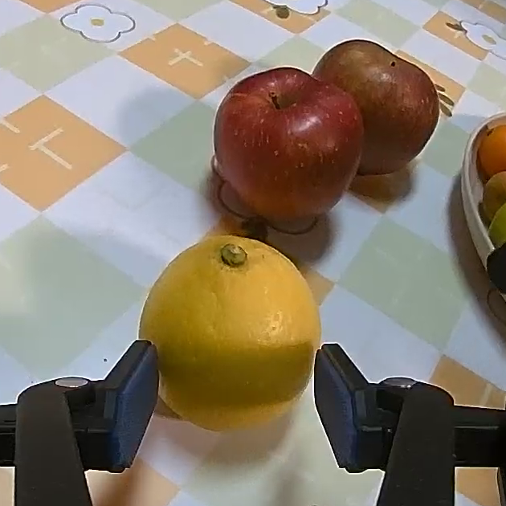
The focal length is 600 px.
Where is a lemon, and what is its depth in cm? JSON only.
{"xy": [231, 335], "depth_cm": 14.9}
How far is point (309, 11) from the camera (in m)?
0.408
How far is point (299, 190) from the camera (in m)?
0.229
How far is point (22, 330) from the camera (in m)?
0.200
